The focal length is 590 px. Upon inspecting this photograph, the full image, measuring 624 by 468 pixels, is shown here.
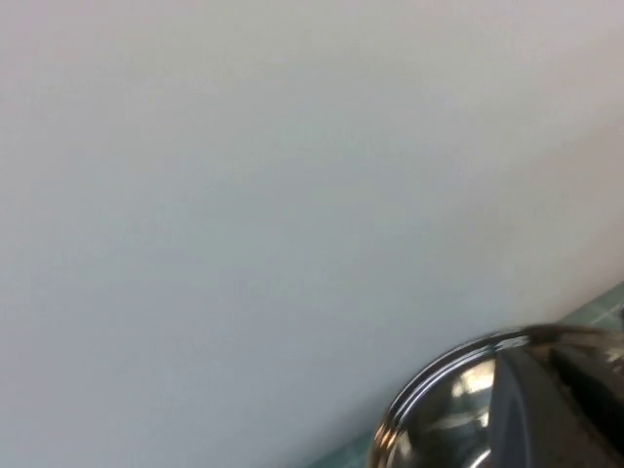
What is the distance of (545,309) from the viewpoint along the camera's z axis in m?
0.59

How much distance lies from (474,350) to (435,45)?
24.3 cm

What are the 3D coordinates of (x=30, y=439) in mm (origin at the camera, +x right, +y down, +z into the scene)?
(-224, 159, 478)

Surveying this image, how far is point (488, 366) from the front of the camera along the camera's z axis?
46.4cm

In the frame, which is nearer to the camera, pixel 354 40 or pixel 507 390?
pixel 507 390

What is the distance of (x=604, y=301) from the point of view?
1.978ft

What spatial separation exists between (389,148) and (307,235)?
0.321 ft

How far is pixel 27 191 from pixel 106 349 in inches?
5.59

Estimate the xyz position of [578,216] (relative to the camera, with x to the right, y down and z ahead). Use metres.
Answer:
(0.255, -0.024, 0.561)

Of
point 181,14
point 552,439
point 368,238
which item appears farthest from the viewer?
point 368,238

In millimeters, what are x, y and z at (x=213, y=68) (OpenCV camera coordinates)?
(-64, -116, 394)

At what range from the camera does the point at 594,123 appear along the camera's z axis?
0.53m

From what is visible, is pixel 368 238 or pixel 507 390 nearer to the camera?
pixel 507 390

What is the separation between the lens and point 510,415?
100 millimetres

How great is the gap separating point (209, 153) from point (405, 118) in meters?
0.16

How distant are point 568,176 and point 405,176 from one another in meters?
0.16

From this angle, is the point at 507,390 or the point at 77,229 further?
the point at 77,229

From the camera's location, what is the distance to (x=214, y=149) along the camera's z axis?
418 mm

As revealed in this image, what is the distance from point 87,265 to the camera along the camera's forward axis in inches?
16.79

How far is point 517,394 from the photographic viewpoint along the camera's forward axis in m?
0.09

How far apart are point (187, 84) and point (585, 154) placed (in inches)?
14.23

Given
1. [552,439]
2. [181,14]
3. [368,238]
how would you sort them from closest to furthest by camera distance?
[552,439] < [181,14] < [368,238]

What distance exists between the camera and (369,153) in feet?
1.56
